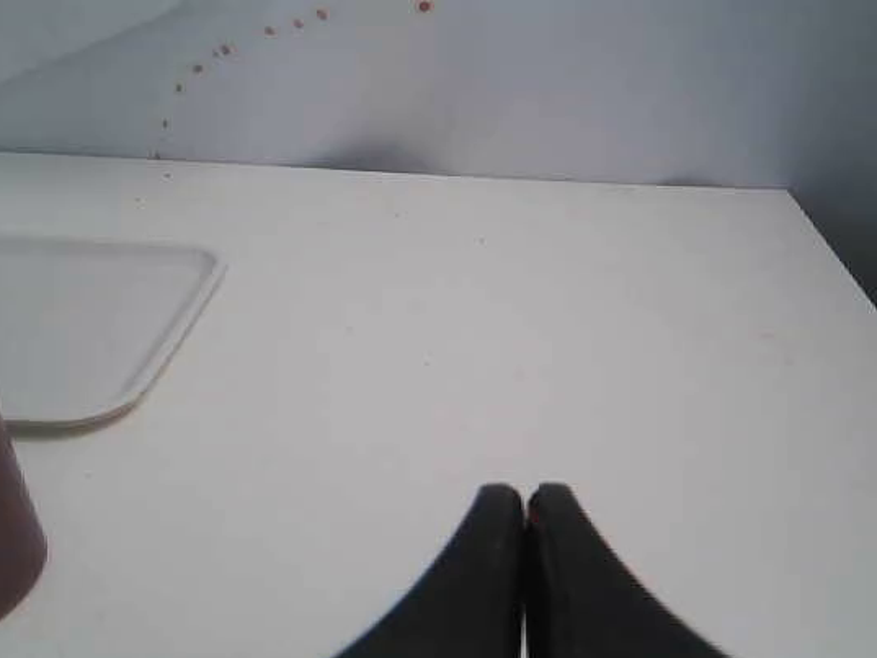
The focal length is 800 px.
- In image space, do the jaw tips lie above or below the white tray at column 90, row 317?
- below
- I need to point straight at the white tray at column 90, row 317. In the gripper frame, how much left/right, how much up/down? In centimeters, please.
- left 24.5 centimeters, down 7.1 centimeters
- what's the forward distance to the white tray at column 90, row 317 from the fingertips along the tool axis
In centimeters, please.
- 35.8 centimeters
